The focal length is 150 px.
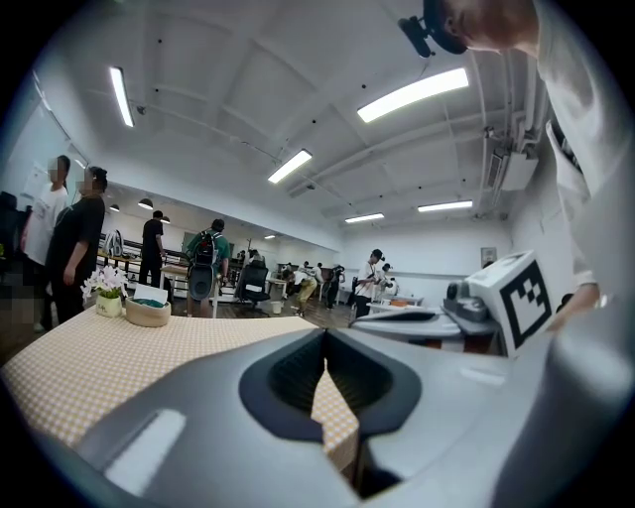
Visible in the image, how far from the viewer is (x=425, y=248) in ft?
12.90

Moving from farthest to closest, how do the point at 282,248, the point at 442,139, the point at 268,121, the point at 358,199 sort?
the point at 282,248 > the point at 358,199 > the point at 268,121 > the point at 442,139

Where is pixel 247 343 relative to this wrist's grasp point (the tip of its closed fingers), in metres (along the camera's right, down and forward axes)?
(-0.308, 0.323, 0.414)

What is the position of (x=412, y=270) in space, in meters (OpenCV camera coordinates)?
(2.739, 0.537, 4.059)

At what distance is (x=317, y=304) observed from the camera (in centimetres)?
483.8

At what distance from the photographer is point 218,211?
298.1 centimetres

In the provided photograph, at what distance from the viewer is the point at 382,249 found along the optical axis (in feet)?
15.68

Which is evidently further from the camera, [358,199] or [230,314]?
[358,199]

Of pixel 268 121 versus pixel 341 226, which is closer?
pixel 268 121

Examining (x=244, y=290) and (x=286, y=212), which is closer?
(x=244, y=290)

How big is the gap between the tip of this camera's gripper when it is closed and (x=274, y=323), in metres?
0.85

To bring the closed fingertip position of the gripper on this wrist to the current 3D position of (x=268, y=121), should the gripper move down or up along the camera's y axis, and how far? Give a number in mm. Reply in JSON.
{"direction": "up", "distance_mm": 2476}

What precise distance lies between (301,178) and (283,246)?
2855 mm

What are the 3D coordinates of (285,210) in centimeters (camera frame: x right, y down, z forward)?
(-102.5, -121.3, 420.0)

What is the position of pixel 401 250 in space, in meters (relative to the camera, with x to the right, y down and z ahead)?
(2.539, -0.062, 4.380)

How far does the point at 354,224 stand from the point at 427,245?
2607 mm

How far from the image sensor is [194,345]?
1.281 feet

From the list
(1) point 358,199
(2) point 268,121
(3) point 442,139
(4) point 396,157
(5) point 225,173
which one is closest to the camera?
(3) point 442,139

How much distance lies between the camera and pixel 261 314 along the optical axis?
2.84 metres

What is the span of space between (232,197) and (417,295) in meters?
5.59

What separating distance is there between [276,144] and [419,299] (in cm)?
496.9

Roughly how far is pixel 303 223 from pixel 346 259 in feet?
7.01

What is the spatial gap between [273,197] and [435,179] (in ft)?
13.31

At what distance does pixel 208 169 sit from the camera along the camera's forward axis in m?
2.75

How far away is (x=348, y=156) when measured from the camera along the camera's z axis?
2778 mm

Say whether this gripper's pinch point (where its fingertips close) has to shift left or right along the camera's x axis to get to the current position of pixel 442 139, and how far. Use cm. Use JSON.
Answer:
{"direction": "right", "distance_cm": 194.4}

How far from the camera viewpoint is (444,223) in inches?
144.27
